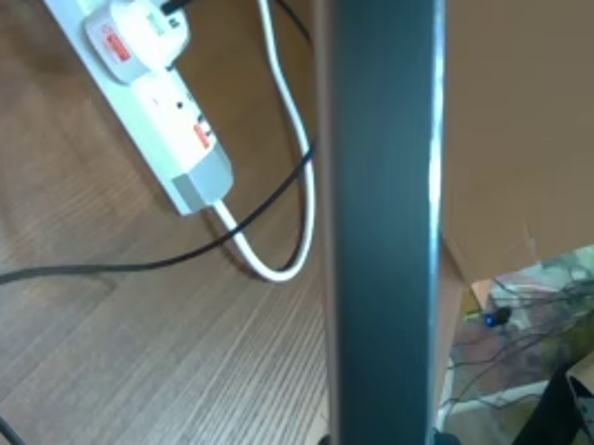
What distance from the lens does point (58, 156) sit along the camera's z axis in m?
0.453

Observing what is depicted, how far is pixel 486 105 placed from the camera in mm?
844

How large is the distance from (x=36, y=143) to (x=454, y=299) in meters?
0.622

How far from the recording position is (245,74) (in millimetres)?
656

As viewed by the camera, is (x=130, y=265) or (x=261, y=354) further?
(x=261, y=354)

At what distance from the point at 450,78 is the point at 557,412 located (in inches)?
49.77

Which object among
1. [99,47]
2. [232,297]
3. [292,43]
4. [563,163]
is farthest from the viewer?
[563,163]

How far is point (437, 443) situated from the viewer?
3.35 inches

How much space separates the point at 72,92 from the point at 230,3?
0.774 ft

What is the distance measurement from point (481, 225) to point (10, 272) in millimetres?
660

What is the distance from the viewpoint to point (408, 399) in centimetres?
5.8

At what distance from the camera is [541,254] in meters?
0.926

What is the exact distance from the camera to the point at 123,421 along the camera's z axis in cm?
43.2

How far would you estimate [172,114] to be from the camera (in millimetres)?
511

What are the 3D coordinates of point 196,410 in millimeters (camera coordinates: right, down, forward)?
(-63, 122, 481)

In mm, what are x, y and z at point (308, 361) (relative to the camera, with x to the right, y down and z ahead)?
(11, 115, 603)

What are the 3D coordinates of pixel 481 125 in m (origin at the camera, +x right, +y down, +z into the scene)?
(0.226, -0.118, 0.858)

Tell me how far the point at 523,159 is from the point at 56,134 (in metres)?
0.587

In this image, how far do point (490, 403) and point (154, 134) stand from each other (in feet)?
7.085

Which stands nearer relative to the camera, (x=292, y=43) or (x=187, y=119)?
(x=187, y=119)

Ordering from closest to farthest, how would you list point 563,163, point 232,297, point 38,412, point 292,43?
point 38,412, point 232,297, point 292,43, point 563,163

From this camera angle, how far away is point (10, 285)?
0.399m
